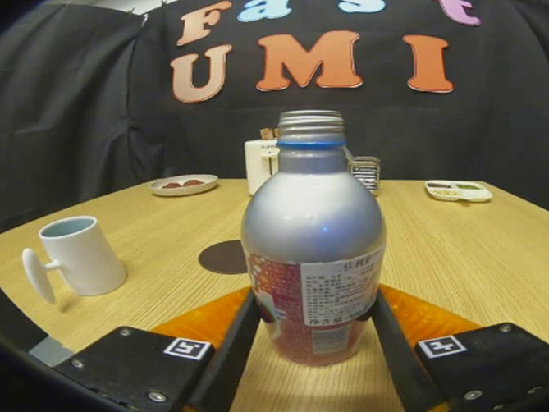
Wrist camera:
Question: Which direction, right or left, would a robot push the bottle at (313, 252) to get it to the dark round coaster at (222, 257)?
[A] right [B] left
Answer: [B] left

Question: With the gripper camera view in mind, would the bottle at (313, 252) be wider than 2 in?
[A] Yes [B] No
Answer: [A] Yes

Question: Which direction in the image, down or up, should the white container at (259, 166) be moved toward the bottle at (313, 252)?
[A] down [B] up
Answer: [A] down

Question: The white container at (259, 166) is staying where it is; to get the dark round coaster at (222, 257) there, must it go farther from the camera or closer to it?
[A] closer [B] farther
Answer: [B] farther

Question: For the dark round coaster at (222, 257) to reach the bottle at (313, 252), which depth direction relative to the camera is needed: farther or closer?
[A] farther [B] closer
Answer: [B] closer

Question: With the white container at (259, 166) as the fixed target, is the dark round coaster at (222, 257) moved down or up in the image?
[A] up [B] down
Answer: [A] up

